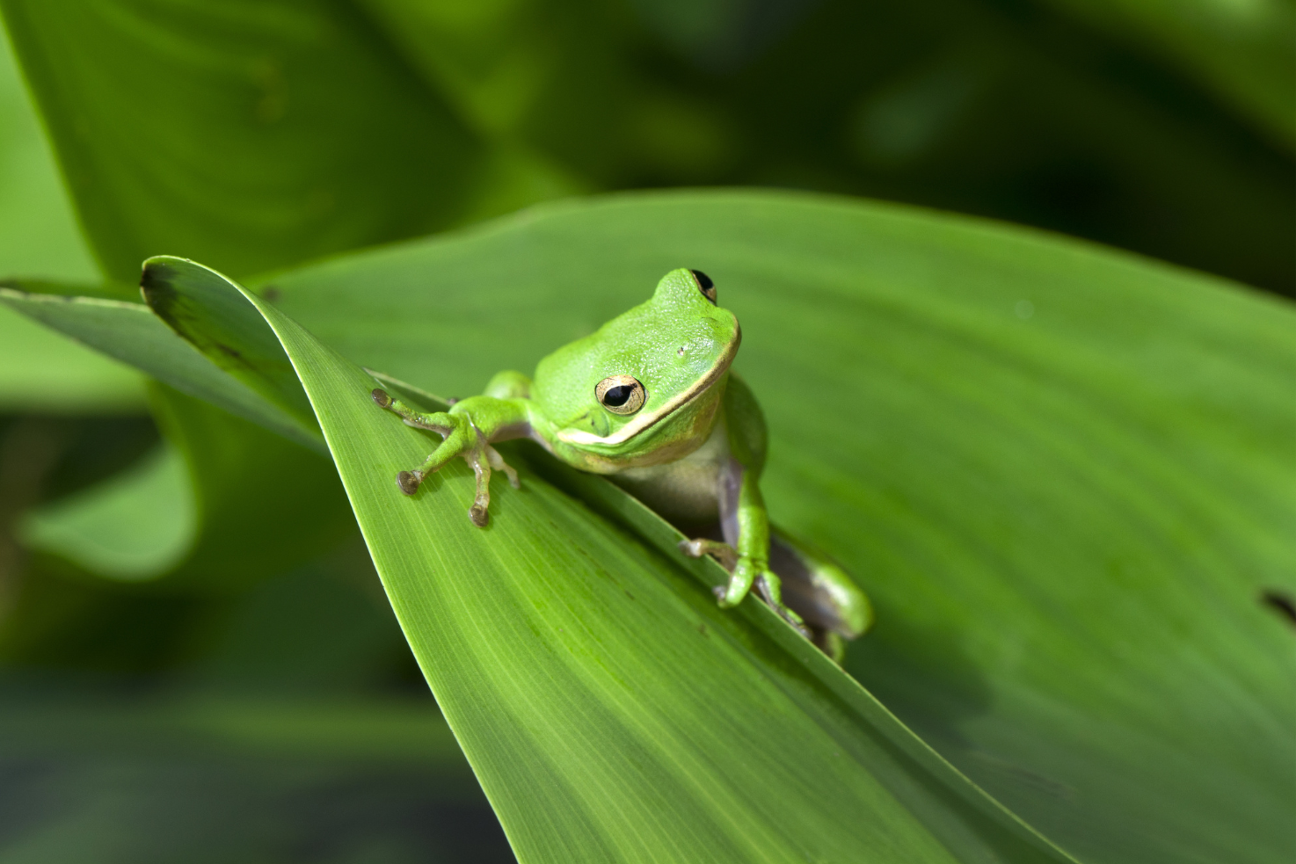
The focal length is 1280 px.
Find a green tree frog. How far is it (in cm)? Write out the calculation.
Pixel: (658, 447)
Endpoints: (374, 393), (871, 614)
Apparent size = √((871 - 374)² + (614 - 393)²) = 544 px
Physical size ≈ 3.9 cm
Depth = focal length × physical size / apparent size = 1280 × 3.9 / 544 = 9.2 cm
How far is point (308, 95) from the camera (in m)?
0.126
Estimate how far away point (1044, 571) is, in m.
0.101
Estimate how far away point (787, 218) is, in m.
0.107
